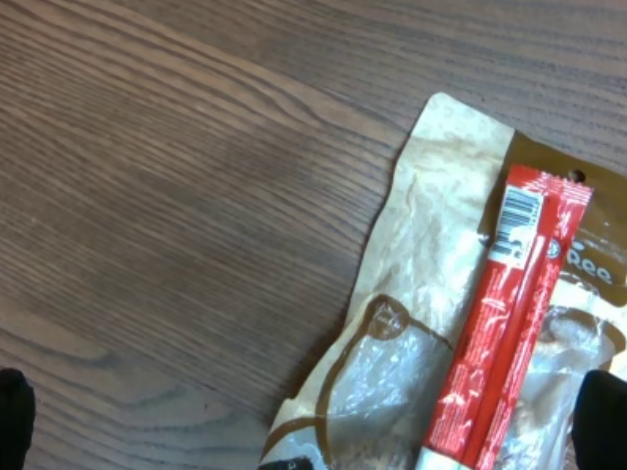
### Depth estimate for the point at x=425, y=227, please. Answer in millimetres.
238 millimetres from the camera.

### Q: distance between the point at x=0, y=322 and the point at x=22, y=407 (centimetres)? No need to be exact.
Around 21 centimetres, point to point.

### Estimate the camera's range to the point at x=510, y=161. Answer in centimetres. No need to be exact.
24 centimetres.

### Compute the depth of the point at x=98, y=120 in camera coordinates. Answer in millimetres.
I'd say 259 millimetres.

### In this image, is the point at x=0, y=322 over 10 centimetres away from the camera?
yes

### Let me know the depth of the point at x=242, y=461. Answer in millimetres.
Looks like 260 millimetres.

